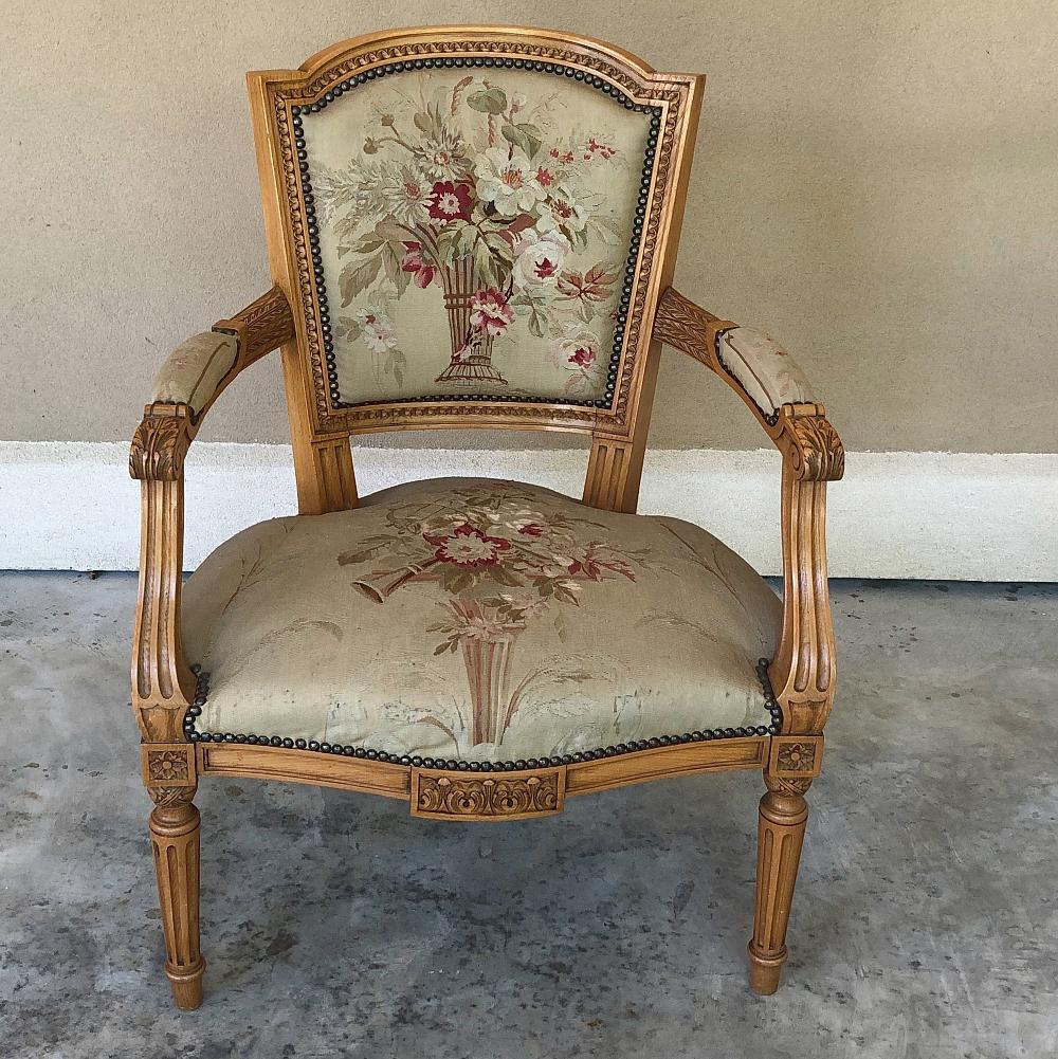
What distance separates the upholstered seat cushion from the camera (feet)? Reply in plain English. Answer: I'd estimate 5.4 feet.
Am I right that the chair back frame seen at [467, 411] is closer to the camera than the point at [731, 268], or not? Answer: Yep
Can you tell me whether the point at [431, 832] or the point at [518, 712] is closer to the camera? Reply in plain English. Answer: The point at [518, 712] is nearer the lens.
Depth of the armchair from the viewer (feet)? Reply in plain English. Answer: The camera is 5.6 feet from the armchair.
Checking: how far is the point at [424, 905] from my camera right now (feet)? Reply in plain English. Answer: Around 6.3 feet.
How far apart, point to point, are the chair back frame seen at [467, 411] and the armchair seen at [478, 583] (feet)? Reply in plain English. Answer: Around 1.1 feet, point to point.
